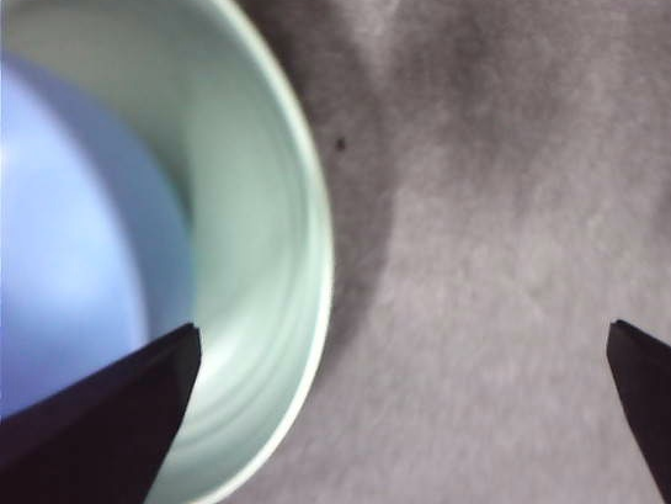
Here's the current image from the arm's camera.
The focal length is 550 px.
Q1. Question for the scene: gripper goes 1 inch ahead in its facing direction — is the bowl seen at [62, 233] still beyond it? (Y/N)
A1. Y

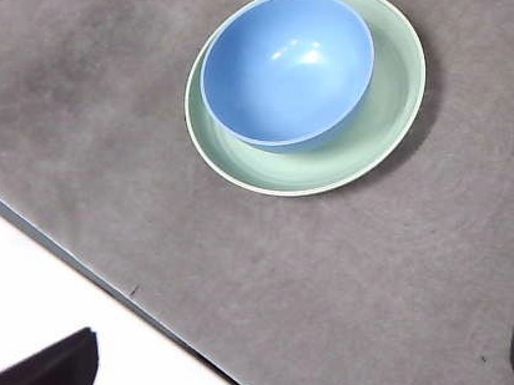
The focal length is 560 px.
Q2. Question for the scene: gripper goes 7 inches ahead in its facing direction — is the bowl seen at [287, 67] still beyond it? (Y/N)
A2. Y

